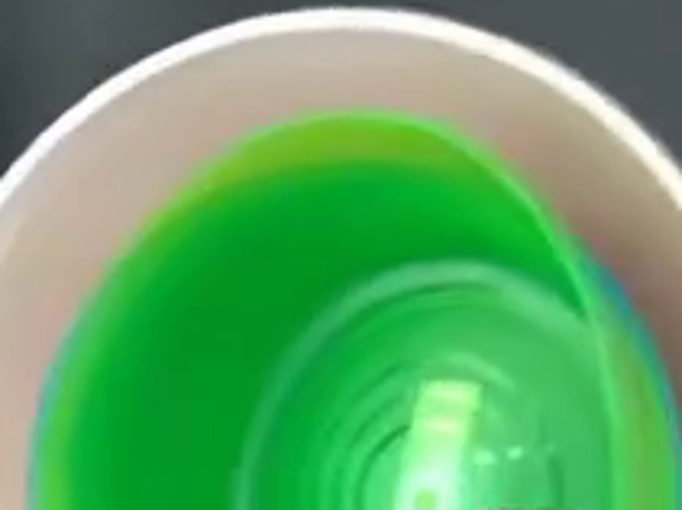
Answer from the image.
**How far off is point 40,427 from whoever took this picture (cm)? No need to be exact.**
21 centimeters

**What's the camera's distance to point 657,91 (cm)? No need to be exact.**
32 centimeters

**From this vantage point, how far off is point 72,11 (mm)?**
408 millimeters

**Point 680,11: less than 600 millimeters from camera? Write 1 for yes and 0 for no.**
1

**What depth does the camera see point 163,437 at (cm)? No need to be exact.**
22 centimeters

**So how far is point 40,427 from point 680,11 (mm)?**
232 millimeters

